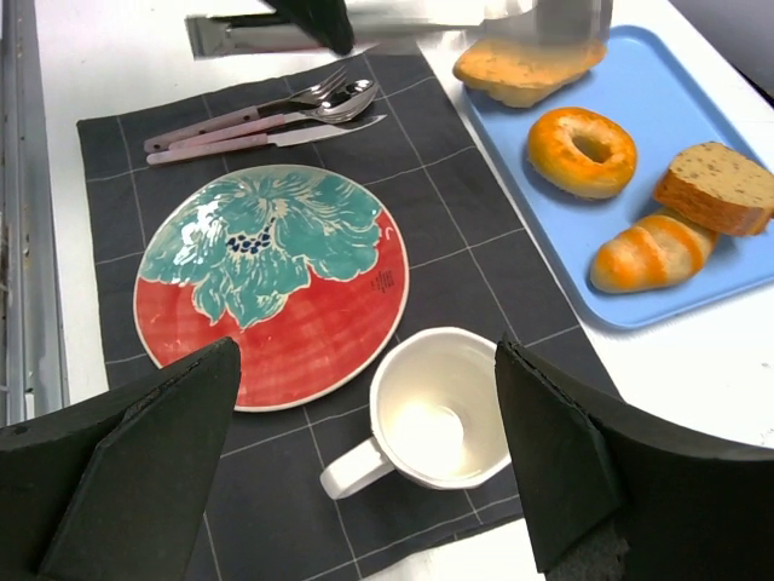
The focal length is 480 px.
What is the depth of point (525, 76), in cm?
43.7
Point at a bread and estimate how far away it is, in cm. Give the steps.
Location: (653, 252)
Opposite edges: (591, 261), (714, 242)
Size in the image = sqrt((714 - 591)^2 + (261 - 242)^2) = 124 px
Physical size: about 9.8 cm
Depth = focal length * physical size / size in the image = 480 * 9.8 / 124 = 37.9 cm
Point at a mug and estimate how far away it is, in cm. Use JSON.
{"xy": [438, 418], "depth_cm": 33.3}
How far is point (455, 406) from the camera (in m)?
0.327
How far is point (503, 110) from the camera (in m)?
0.471
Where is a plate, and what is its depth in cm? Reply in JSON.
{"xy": [272, 260], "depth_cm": 40.0}
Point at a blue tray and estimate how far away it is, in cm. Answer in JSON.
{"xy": [679, 73], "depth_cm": 48.7}
